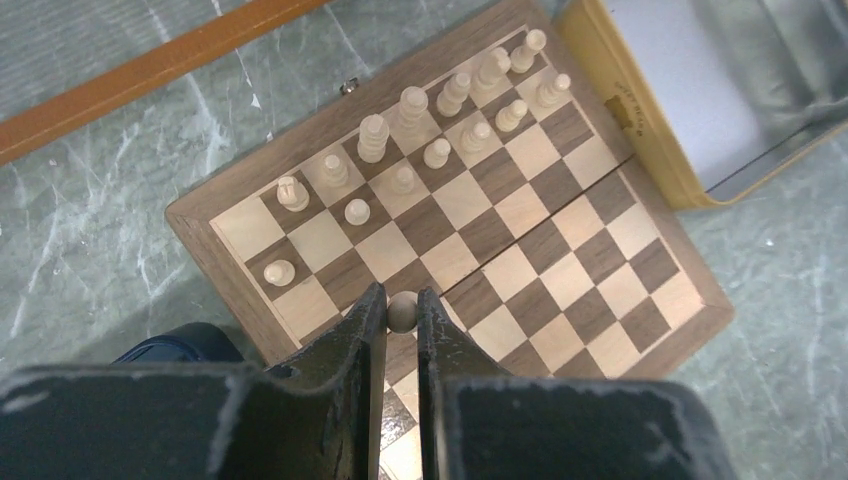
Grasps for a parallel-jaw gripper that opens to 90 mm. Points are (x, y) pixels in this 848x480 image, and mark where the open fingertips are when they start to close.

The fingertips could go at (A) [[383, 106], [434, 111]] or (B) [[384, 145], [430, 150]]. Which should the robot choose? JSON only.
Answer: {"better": "A", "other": "slips"}

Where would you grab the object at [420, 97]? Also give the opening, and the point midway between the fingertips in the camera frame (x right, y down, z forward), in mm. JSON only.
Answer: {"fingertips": [[386, 115], [431, 117]], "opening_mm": 28, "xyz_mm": [-9, -79, 270]}

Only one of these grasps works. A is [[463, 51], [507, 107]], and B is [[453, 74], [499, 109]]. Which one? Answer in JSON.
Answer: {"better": "A", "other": "blocked"}

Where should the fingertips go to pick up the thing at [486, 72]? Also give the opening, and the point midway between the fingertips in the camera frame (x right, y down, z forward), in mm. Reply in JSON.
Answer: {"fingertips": [[463, 61], [508, 96]], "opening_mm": 38, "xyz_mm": [42, -109, 288]}

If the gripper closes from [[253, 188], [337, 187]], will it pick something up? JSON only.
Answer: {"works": false, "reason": "blocked"}

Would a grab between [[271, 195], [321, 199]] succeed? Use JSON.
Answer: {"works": true}

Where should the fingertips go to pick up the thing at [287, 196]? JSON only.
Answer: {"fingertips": [[269, 194], [323, 197]]}

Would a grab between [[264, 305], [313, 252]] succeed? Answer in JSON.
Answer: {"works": false, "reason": "slips"}

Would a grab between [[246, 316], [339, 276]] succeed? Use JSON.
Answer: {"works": false, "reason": "misses"}

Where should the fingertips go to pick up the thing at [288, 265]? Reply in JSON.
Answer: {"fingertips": [[270, 308], [287, 236]]}

